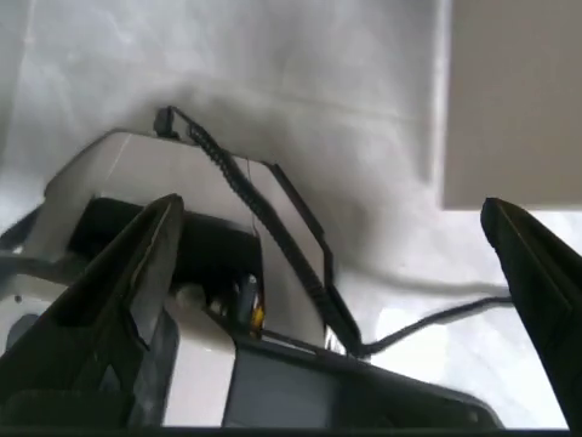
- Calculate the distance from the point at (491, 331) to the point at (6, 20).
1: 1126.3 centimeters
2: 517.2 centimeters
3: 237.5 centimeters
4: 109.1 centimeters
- 4
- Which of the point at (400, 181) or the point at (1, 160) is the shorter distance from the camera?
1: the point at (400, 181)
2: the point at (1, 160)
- 1
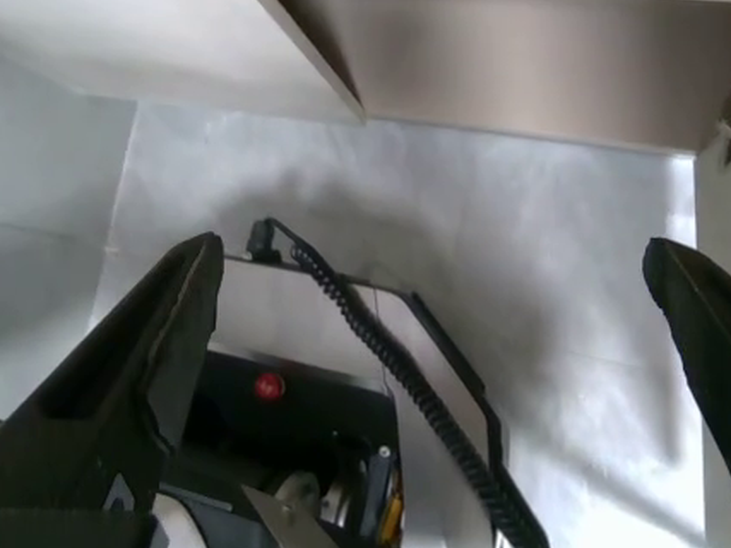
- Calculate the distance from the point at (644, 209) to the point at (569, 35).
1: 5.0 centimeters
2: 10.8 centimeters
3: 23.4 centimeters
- 3
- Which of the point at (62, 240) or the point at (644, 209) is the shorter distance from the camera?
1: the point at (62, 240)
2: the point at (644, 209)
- 2
